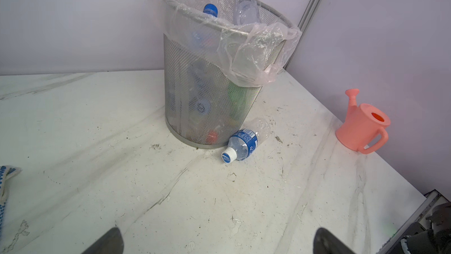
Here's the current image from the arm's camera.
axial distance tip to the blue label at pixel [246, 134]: 34.4 centimetres.
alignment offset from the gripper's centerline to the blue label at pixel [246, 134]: Right: 6.8 centimetres, then down: 12.5 centimetres.
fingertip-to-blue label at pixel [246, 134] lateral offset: Right: 6.8 centimetres.
